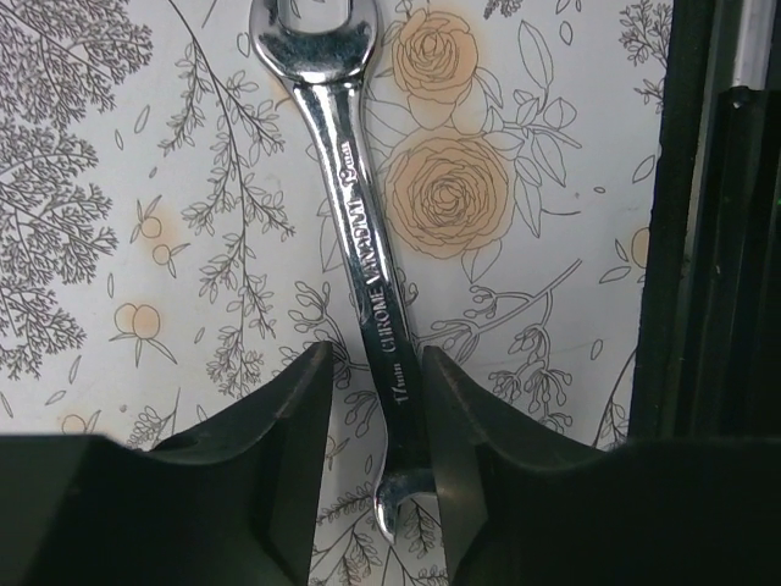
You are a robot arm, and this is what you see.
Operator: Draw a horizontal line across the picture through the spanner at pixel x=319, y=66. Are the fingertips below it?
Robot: Yes.
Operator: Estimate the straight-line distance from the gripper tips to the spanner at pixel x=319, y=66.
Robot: Looks like 8.9 cm.
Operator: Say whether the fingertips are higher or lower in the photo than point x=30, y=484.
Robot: In the photo, the fingertips appear higher than point x=30, y=484.
